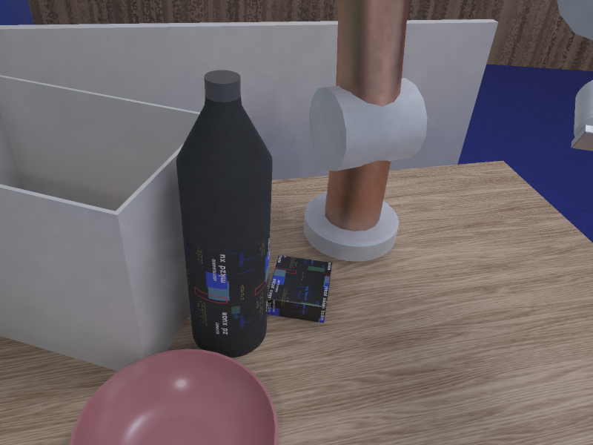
[request] closer to camera: the box at column 299, row 288 or the bottle at column 226, row 221?
[reply] Out of the box at column 299, row 288 and the bottle at column 226, row 221, closest to the camera is the bottle.
[request] Which is more close to camera, point column 259, row 211 or point column 199, row 318?
[reply] Comparing point column 259, row 211 and point column 199, row 318, the smaller distance from the camera belongs to point column 259, row 211.
[request] For this image, determine the depth of point column 305, row 143. (Unit: inches)
[reply] From where the picture was taken, point column 305, row 143 is about 40.5 inches away.
[request] What's the depth to point column 244, row 174? (Unit: inches)
[reply] The camera depth at point column 244, row 174 is 17.4 inches.
[request] Give me the range from the camera to point column 583, row 294. (Unit: inches)
[reply] The range from the camera to point column 583, row 294 is 27.4 inches.
[request] distance from camera to point column 257, row 107? (Unit: inches)
[reply] The range from the camera to point column 257, row 107 is 37.7 inches.
[request] Guess how far point column 130, row 389 is from the lens. (Unit: inches)
[reply] Measured from the camera, point column 130, row 389 is 20.1 inches away.
